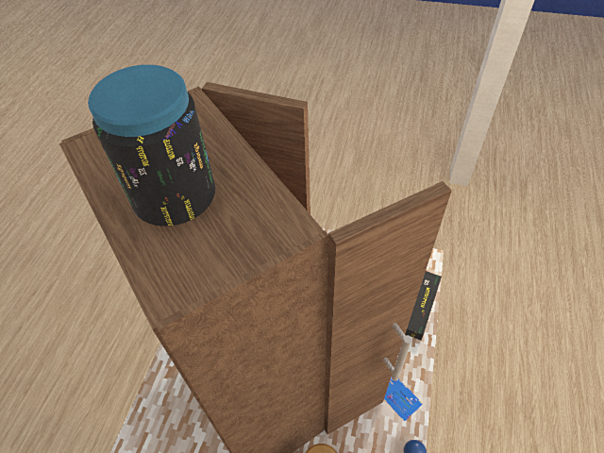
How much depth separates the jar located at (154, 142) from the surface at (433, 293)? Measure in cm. 72.5 centimeters
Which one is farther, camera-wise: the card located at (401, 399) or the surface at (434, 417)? The surface at (434, 417)
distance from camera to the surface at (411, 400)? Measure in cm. 97.0 centimeters
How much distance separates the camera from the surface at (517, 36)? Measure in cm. 181.8 centimeters
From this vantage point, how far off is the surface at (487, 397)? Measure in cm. 181.9 centimeters
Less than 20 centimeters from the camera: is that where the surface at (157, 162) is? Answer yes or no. No
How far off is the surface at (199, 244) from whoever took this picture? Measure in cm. 43.0 centimeters
